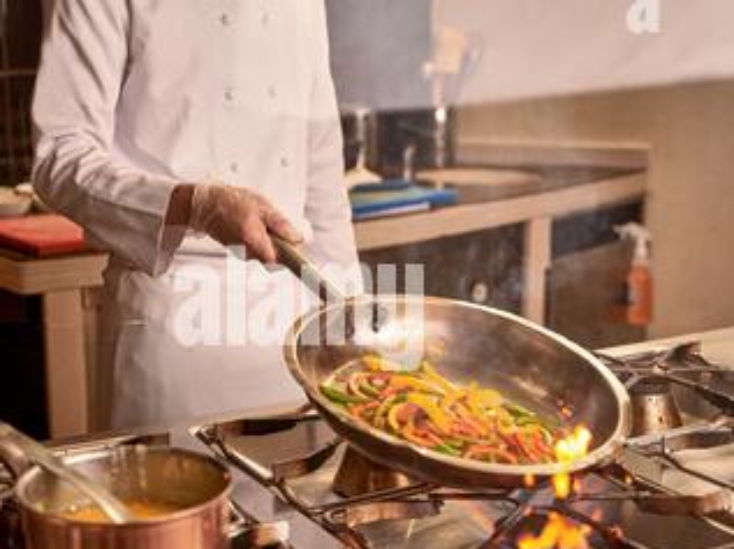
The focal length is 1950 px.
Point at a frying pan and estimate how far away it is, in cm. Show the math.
Location: (457, 360)
Edges: (295, 327), (628, 425)
Size in the image = √((628 - 295)² + (425 - 327)²) = 347 px
Real size ≈ 35.2 cm
Depth = focal length × real size / size in the image = 1950 × 35.2 / 347 = 197.8 cm
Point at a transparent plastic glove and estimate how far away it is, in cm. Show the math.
Location: (241, 221)
Edges: (195, 200), (297, 244)
Size in the image = √((297 - 195)² + (244 - 200)²) = 111 px
Real size ≈ 11.0 cm
Depth = focal length × real size / size in the image = 1950 × 11.0 / 111 = 193.2 cm
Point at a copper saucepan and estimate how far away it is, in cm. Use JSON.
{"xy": [98, 547], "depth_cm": 152.2}
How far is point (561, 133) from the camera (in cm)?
379.9
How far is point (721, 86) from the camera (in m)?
3.319
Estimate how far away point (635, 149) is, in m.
3.569
